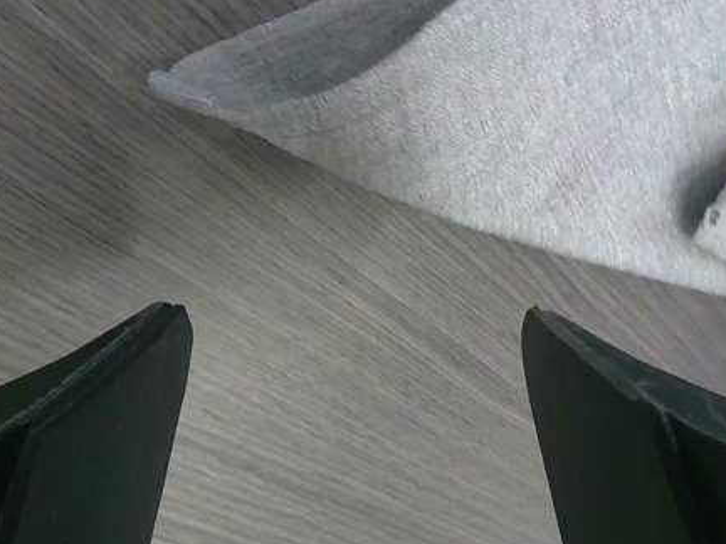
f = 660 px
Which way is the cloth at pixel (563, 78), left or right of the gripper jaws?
right

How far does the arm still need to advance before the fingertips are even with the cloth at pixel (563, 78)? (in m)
0.101

